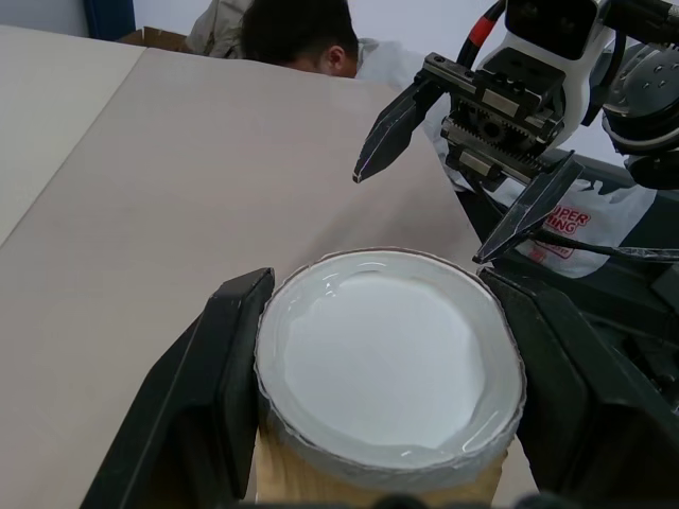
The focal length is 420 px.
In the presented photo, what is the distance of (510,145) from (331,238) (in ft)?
0.568

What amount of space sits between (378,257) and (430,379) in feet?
0.096

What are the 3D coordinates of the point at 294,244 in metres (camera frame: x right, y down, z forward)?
(-0.037, -0.010, 0.336)

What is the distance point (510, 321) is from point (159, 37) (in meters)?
1.224

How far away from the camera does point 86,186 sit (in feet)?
1.113

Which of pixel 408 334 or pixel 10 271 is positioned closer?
pixel 408 334

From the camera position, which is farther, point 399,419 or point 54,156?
point 54,156

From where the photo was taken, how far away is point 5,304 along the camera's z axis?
247mm

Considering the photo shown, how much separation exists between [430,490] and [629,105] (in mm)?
317

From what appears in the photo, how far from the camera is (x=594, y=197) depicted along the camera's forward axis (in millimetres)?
944

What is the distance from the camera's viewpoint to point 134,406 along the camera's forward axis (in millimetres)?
61

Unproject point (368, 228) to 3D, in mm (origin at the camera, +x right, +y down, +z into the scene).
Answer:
(25, -25, 371)

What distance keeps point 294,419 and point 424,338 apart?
0.095 feet

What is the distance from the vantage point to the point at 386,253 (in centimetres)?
9.2

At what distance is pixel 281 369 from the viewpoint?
0.073 m

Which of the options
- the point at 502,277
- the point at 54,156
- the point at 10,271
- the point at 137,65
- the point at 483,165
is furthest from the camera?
the point at 137,65

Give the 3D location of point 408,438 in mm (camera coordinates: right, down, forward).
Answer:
(11, 29, 66)

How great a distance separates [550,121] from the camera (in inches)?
7.48

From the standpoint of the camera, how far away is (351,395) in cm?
7.1

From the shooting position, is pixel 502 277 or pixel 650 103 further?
pixel 650 103

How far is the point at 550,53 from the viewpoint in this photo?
0.186 metres

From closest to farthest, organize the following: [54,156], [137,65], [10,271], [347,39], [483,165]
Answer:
[483,165] → [10,271] → [54,156] → [137,65] → [347,39]
